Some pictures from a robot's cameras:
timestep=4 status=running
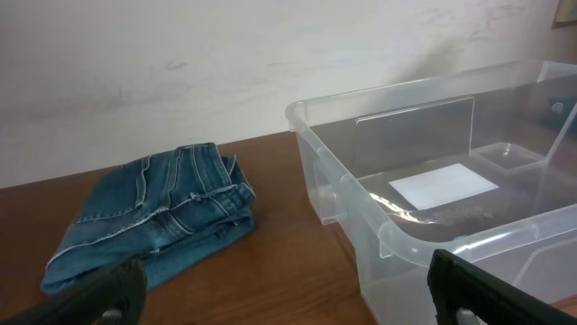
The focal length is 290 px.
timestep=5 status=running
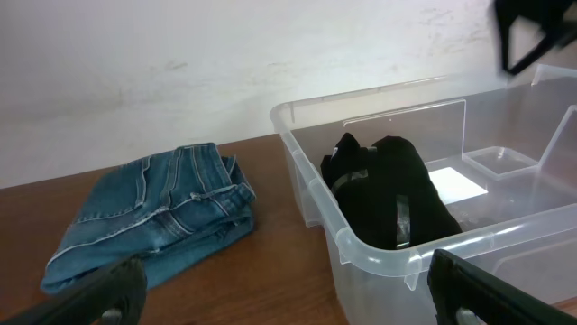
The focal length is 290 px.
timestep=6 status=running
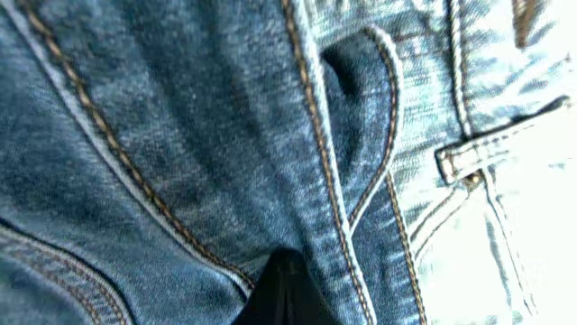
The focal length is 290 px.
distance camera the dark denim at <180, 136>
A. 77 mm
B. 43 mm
A
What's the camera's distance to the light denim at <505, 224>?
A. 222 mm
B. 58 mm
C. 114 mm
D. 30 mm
C
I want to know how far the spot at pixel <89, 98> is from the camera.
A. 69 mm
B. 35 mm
A
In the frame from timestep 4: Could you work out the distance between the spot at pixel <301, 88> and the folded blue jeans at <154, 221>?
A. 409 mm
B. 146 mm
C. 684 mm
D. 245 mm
A
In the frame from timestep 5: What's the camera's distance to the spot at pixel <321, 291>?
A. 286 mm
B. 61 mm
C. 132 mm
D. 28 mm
A
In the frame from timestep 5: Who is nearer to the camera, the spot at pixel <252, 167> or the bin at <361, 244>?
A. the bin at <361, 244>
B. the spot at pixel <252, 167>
A
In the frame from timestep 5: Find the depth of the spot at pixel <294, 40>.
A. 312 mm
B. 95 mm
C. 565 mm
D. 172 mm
C
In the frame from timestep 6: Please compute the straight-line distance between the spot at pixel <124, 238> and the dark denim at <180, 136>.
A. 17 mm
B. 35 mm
B
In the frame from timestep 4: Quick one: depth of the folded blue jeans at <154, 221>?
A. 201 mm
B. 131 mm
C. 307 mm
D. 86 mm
C
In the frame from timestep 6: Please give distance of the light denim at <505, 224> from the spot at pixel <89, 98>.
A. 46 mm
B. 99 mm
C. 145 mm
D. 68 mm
C
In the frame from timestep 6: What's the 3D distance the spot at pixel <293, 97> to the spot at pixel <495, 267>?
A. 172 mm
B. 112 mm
B
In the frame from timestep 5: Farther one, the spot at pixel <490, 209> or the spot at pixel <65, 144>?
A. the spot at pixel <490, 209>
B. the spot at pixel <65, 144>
B
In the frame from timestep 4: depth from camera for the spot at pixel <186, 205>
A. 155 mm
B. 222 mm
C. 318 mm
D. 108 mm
C
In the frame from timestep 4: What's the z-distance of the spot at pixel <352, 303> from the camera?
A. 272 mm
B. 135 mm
A
